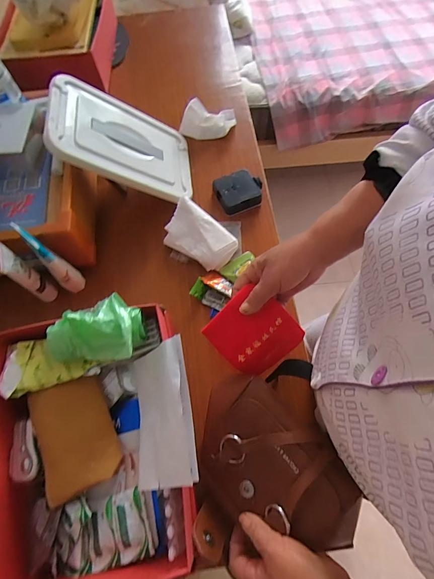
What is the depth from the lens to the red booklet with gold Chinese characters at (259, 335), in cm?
42.6
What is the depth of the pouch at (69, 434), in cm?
38.6
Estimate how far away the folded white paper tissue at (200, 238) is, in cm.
55.3
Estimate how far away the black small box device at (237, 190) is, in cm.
59.8
